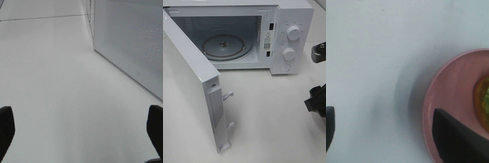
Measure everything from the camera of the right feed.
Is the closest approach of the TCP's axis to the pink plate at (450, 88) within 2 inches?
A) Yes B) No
B)
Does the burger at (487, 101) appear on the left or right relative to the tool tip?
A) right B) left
A)
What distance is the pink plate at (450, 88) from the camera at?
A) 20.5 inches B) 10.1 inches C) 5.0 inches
B)
